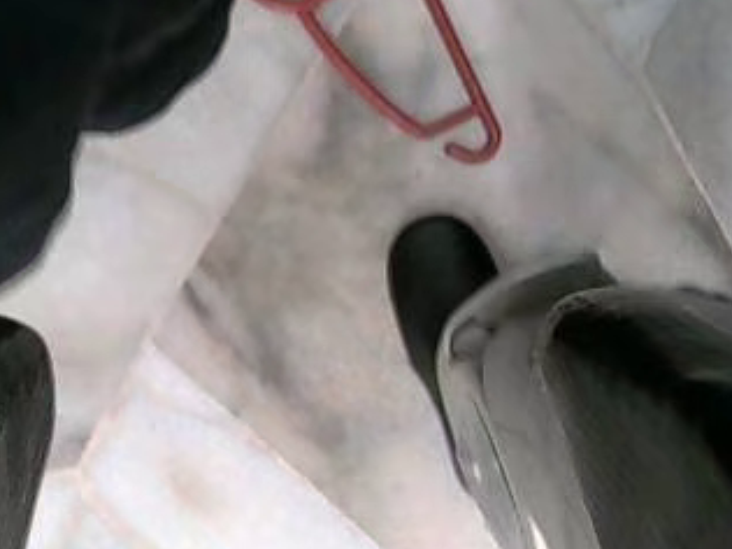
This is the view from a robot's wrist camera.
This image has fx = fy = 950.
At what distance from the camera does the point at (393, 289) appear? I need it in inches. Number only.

24.6

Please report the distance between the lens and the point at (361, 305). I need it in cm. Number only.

63.5

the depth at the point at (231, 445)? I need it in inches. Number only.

25.6

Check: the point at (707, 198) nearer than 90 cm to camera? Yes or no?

yes

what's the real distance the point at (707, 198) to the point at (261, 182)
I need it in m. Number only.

0.284

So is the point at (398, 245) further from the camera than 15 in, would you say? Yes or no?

yes

